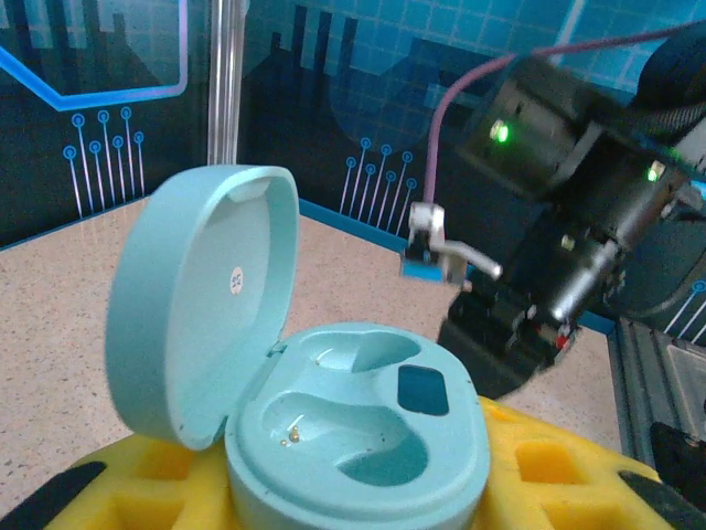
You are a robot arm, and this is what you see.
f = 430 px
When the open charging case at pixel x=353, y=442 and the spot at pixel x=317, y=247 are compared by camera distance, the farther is the spot at pixel x=317, y=247.
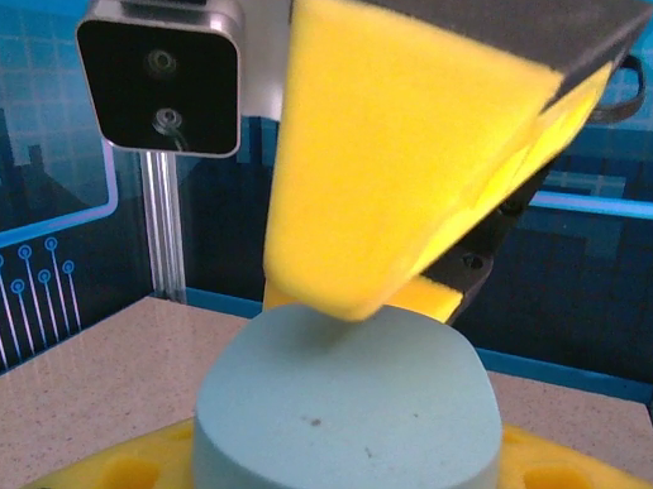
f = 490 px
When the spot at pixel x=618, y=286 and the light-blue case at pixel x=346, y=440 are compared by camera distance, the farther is the spot at pixel x=618, y=286.
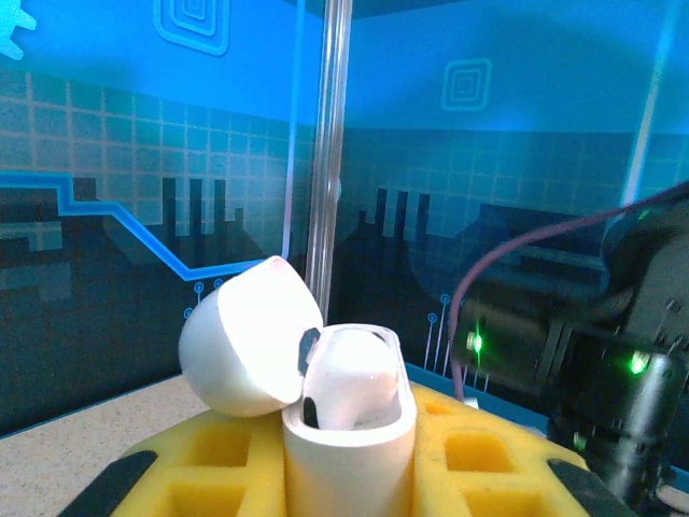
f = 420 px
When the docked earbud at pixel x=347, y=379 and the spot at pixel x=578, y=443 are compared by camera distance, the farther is the spot at pixel x=578, y=443.
